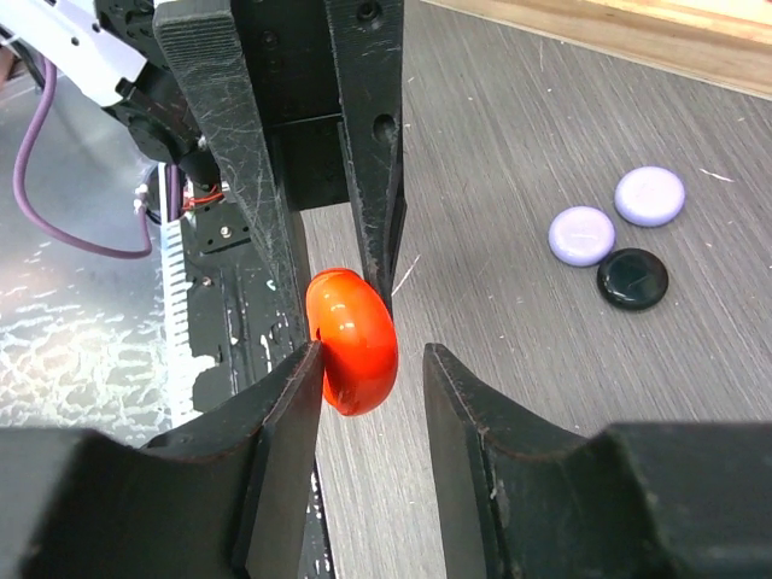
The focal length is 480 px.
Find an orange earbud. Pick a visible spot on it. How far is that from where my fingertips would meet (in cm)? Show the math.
Where the fingertips would meet: pixel (372, 351), depth ≈ 14.9 cm
Orange earbud: pixel (350, 319), depth ≈ 14.1 cm
Forward = object depth - fingertip depth = 14.1 - 14.9 = -0.8 cm
Right of the fingertips ≈ -0.6 cm
Down from the fingertips ≈ -1.1 cm
Total distance = √(forward² + right² + down²) = √((-0.8)² + (-0.6)² + (-1.1)²) = 1.5 cm
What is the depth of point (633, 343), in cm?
35.1
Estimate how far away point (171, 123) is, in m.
0.383
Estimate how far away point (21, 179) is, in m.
0.358
